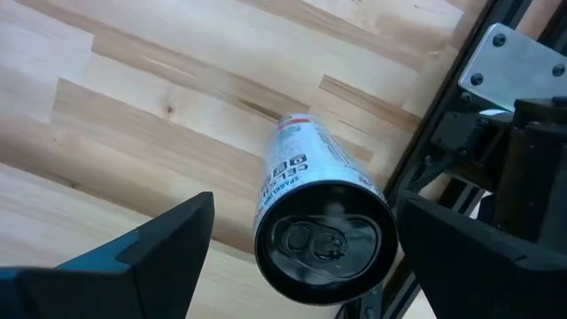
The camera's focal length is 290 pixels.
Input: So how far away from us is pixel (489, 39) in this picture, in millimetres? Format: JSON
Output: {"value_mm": 219}
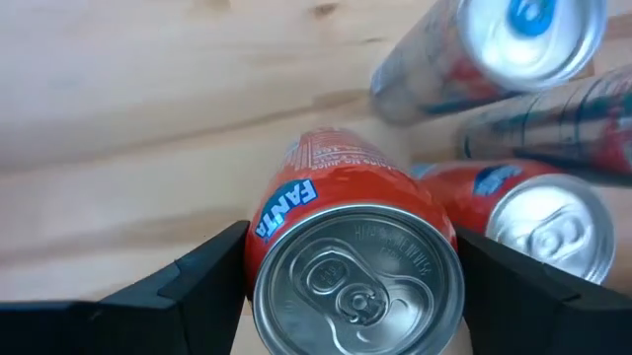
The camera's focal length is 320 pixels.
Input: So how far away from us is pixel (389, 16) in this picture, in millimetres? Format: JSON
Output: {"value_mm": 239}
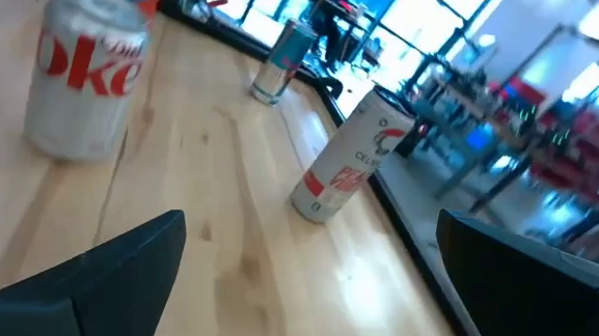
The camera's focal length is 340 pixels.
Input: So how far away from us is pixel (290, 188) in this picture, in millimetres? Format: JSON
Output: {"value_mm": 418}
